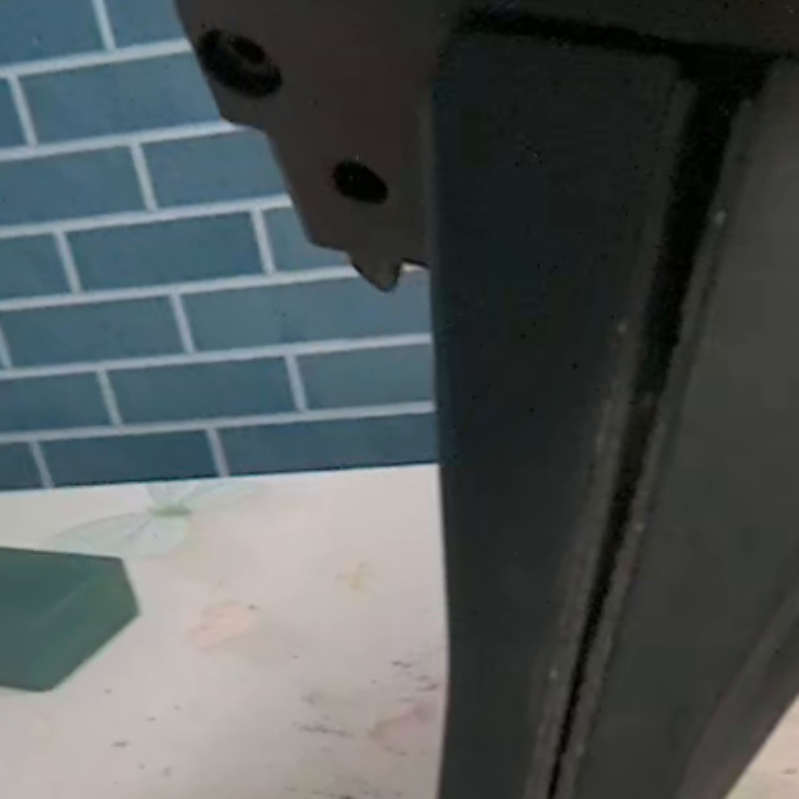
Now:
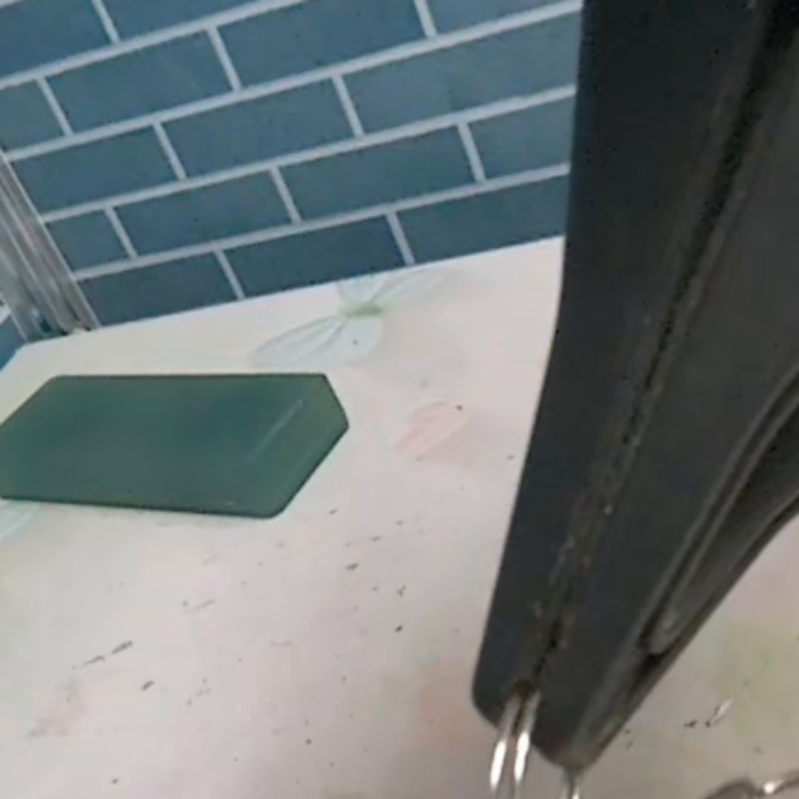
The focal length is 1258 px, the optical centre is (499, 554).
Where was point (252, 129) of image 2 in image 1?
[85, 331]
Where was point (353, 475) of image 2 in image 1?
[136, 658]
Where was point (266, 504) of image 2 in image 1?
[40, 678]
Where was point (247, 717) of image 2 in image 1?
out of view
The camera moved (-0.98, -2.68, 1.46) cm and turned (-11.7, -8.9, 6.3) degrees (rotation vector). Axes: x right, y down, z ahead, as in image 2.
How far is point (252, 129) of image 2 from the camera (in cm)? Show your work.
Same point in image 1: (85, 331)
Lens distortion: small, but non-square pixels can throw off triangulation
Depth by eye ≈ 73.0 cm
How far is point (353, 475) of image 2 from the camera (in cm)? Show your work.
Same point in image 1: (136, 658)
Lens distortion: small, but non-square pixels can throw off triangulation
Depth by eye ≈ 54.9 cm
